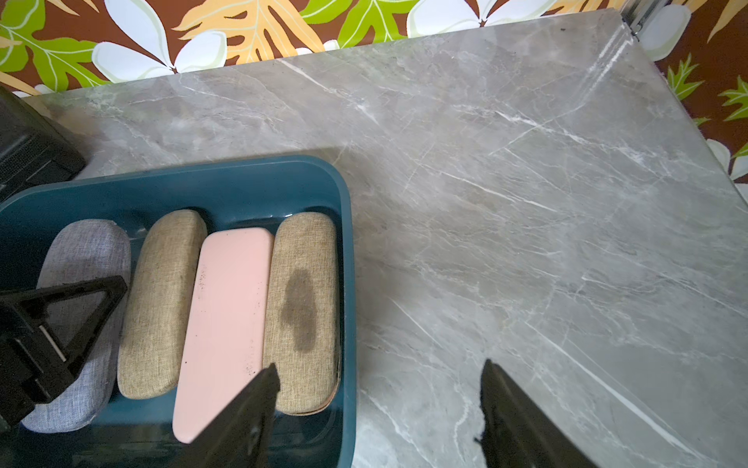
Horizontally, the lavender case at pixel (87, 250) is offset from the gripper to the left.
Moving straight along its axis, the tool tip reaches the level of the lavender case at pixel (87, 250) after 14.2 cm.
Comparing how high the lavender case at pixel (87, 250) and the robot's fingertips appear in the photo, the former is higher.
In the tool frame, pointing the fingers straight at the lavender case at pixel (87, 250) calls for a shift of 26.2 cm left and 3.2 cm down.
